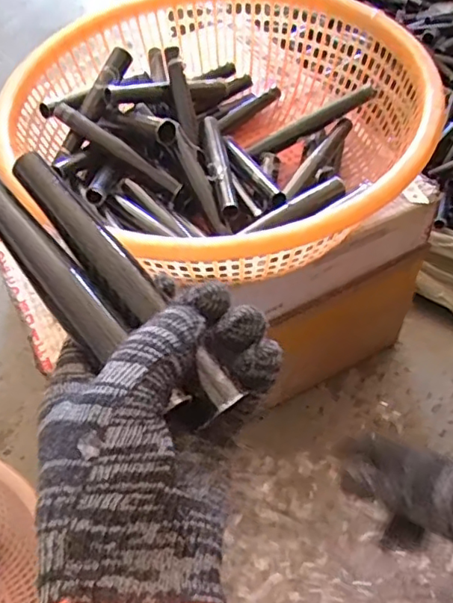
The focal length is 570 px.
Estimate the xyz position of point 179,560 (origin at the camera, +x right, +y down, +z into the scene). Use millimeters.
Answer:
(-16, 87, 190)

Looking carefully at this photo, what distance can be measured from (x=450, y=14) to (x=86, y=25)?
3.026 ft

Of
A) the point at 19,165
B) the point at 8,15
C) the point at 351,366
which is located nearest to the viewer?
the point at 19,165

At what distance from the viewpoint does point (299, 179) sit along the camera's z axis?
587mm

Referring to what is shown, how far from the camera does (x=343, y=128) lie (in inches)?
24.03

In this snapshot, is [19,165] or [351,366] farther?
[351,366]

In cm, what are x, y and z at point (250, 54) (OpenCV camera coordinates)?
(2.9, -29.8, 69.2)

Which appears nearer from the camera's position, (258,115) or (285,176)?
(285,176)

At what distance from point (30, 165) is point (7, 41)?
4.683ft

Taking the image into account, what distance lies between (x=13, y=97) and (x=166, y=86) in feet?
0.514

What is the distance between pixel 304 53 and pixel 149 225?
1.000 feet

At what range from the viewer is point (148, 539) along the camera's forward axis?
0.183m

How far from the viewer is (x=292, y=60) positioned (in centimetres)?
69.0

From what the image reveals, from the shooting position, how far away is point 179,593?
0.605 feet

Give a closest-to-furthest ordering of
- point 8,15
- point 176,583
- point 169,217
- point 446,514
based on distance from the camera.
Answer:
point 176,583 → point 446,514 → point 169,217 → point 8,15

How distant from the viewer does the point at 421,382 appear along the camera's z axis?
807mm

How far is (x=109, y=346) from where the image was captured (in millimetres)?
236

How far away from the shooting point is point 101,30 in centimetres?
64.2

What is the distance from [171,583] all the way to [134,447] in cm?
4.6

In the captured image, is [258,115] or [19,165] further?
[258,115]

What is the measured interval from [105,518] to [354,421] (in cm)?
64.5

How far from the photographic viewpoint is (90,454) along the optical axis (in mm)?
186

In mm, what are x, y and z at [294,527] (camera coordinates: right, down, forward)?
(80, 264, 661)
